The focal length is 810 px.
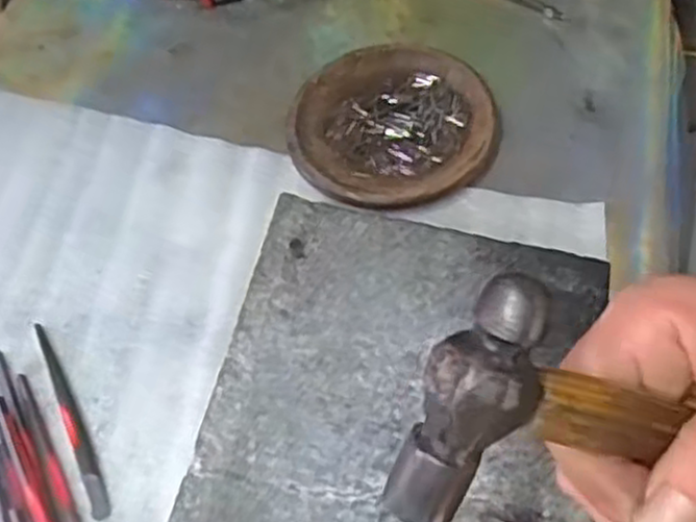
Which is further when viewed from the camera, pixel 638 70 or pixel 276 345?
pixel 638 70

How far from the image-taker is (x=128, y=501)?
36.7cm

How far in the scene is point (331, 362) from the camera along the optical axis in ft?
1.089

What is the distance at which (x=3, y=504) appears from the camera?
364mm

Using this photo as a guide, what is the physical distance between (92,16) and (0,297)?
0.681ft

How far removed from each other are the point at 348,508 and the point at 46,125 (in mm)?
301

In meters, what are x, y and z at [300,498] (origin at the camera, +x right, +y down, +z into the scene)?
(-0.017, 0.087, 0.306)

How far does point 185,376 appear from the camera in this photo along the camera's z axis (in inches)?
15.51

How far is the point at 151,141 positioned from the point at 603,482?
0.338 m

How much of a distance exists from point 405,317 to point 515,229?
112 millimetres

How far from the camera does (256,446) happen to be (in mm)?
318

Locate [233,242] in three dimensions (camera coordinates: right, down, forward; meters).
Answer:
(-0.059, -0.010, 0.430)

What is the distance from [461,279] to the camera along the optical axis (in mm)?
348

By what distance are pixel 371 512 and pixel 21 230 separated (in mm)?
257

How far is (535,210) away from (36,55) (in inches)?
12.85

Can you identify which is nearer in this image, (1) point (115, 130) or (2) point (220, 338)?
(2) point (220, 338)

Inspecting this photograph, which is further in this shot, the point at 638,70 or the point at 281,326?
the point at 638,70

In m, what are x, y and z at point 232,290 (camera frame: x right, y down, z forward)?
(-0.057, 0.014, 0.413)

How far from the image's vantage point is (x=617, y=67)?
0.473 m

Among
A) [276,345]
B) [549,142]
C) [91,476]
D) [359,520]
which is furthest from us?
[549,142]

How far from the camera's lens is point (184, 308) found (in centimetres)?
41.4

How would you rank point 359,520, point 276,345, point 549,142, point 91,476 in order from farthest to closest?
point 549,142
point 91,476
point 276,345
point 359,520

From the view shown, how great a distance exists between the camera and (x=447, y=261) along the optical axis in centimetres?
35.2
